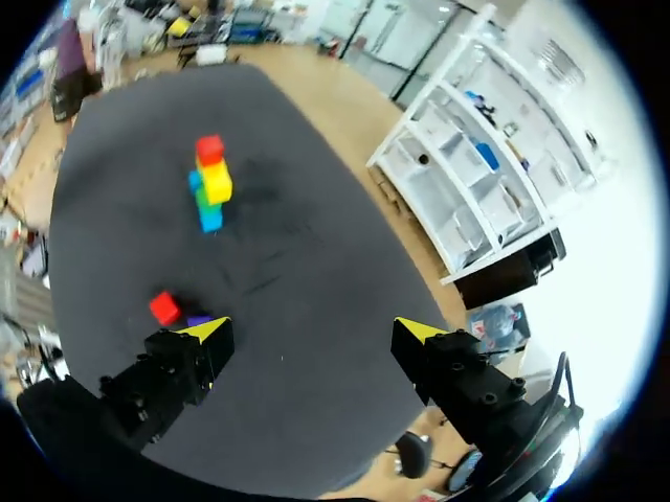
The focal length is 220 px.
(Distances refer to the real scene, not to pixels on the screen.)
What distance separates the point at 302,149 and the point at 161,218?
0.33 metres

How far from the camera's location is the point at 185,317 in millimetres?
251

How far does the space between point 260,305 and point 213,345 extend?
22.4cm

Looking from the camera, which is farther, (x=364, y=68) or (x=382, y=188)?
(x=364, y=68)

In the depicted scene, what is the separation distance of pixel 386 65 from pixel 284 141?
358.4 cm

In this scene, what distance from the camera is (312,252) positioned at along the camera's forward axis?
37.0cm

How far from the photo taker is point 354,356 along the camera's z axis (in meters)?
0.32

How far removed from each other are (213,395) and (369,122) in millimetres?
2514

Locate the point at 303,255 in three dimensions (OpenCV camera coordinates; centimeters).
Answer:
(-3.0, 1.9, 36.0)

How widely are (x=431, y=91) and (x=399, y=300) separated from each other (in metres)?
1.39

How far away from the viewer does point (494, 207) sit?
1.03 meters

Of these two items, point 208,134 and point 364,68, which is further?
point 364,68

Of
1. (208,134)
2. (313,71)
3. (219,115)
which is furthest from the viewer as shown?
(313,71)

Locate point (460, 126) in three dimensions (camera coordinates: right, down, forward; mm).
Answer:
(920, -785, 1101)

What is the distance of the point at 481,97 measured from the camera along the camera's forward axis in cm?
99.4

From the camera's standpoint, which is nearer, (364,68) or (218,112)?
(218,112)

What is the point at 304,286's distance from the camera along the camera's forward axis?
1.111ft

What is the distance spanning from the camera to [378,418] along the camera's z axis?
28.1 centimetres

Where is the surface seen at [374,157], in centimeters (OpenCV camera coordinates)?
(42.1, -69.2, 163.8)

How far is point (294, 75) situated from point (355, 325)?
2.81m

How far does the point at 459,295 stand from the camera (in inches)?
59.80

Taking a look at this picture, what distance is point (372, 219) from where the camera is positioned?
45.5 cm

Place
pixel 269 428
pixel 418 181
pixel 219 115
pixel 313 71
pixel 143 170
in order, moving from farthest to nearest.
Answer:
pixel 313 71, pixel 418 181, pixel 219 115, pixel 143 170, pixel 269 428
